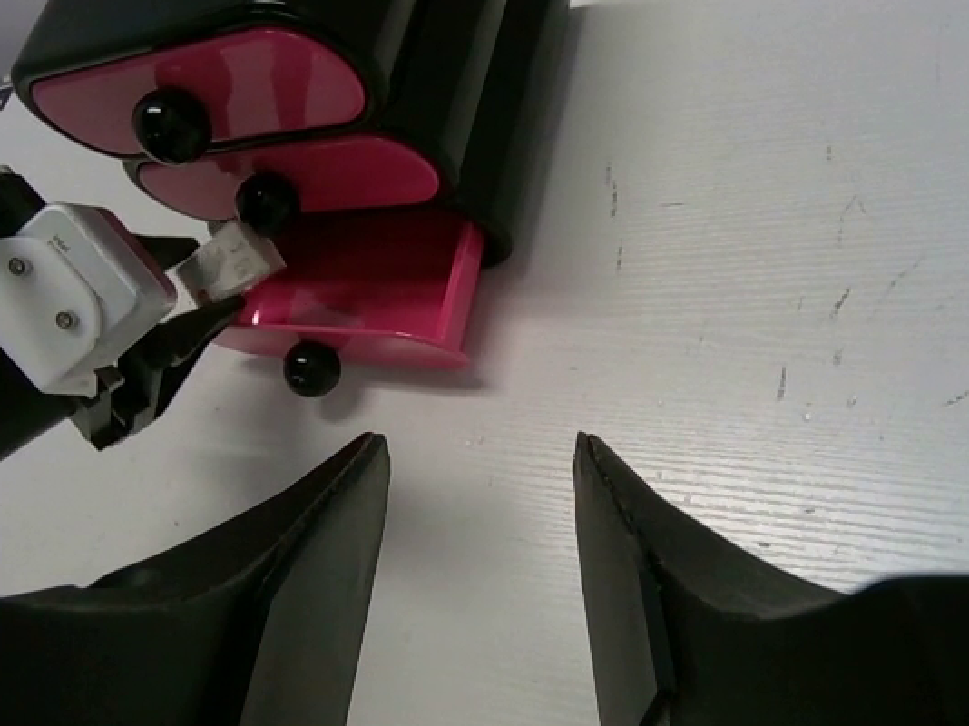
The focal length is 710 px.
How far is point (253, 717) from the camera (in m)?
0.073
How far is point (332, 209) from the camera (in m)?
0.360
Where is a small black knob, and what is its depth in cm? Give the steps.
Position in the image: (169, 120)
Edge pixels: (140, 143), (206, 109)
Size in the image = sqrt((206 - 140)^2 + (143 - 109)^2) = 74 px
True size: about 3.1 cm
Distance from the camera = focal length * true size / size in the image = 710 * 3.1 / 74 = 29.7 cm
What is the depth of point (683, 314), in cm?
33.7
